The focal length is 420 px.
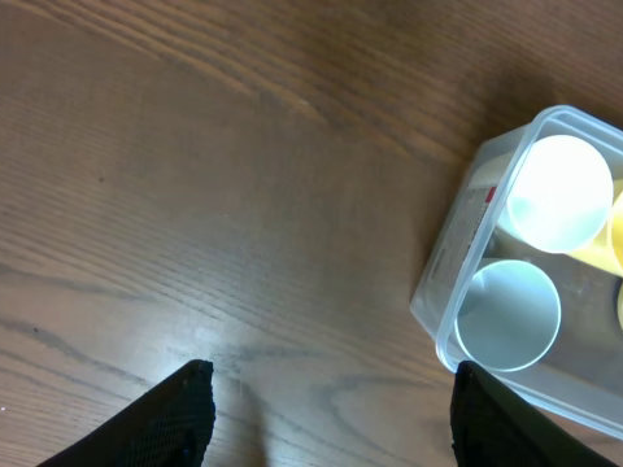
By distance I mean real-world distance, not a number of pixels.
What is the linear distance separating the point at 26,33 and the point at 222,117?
0.506 feet

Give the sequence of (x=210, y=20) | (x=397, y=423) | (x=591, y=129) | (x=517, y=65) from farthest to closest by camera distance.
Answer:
1. (x=397, y=423)
2. (x=517, y=65)
3. (x=210, y=20)
4. (x=591, y=129)

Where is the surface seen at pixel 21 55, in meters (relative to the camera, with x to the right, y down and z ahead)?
(-0.217, -0.133, 0.320)

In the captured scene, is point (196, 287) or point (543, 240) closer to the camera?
point (543, 240)

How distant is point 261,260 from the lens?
1.148ft

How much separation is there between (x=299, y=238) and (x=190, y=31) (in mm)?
182

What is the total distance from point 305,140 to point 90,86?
169 millimetres

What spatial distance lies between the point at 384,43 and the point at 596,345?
334 mm

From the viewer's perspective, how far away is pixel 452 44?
1.132 feet

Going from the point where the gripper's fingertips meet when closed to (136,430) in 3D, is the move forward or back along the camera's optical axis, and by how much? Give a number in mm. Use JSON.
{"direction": "back", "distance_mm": 32}

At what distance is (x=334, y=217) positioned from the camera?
1.152 ft

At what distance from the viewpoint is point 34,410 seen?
1.137ft

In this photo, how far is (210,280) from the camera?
348 millimetres

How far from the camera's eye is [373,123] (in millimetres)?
346

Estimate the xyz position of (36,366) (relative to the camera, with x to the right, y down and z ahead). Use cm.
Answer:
(-22.0, 10.7, 34.3)

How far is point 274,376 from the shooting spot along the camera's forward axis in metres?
0.360

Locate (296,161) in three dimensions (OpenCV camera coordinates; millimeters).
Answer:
(-12, -59, 344)

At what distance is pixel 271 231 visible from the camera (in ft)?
1.143

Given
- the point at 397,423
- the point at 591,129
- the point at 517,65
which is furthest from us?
the point at 397,423

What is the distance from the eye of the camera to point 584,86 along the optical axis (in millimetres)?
357

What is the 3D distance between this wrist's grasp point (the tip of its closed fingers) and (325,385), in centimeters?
28.7

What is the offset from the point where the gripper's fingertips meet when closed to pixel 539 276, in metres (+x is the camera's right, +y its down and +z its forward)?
(0.153, -0.004, 0.186)

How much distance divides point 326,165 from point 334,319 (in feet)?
0.428

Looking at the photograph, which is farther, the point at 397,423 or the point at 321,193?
the point at 397,423

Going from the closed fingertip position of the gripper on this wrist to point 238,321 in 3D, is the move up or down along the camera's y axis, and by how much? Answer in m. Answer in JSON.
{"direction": "down", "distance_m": 0.039}

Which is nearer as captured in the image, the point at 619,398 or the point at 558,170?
the point at 558,170

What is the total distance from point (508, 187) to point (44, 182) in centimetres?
33.6
